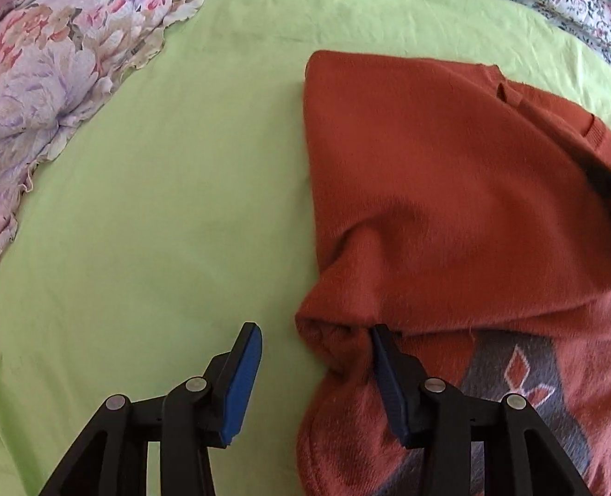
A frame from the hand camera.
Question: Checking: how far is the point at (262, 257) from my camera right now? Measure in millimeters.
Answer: I'd estimate 144 mm.

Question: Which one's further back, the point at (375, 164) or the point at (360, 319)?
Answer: Farther: the point at (375, 164)

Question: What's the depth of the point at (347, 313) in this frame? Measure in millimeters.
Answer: Maybe 111 mm.

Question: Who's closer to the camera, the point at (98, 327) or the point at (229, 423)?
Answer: Going with the point at (229, 423).

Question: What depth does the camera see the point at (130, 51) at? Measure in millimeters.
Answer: Somewhere near 246 mm.

